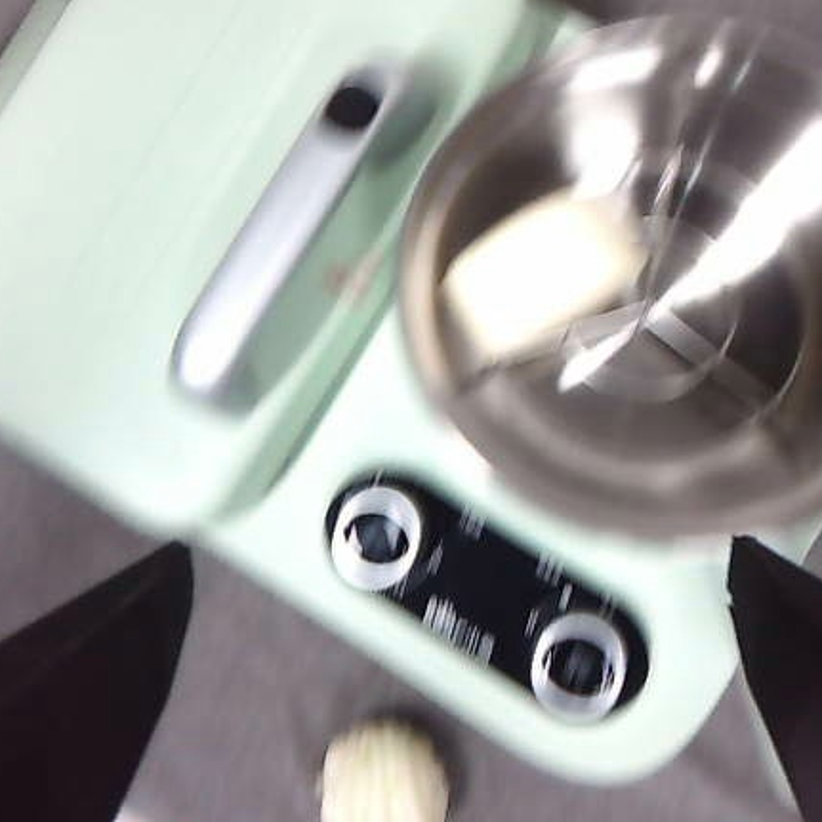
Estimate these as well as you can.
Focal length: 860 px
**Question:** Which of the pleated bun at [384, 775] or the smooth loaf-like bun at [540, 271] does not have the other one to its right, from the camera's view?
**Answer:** the smooth loaf-like bun

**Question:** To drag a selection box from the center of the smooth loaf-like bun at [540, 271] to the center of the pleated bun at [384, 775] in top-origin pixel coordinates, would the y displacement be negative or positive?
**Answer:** positive

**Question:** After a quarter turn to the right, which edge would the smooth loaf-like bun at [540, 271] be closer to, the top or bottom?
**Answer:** bottom

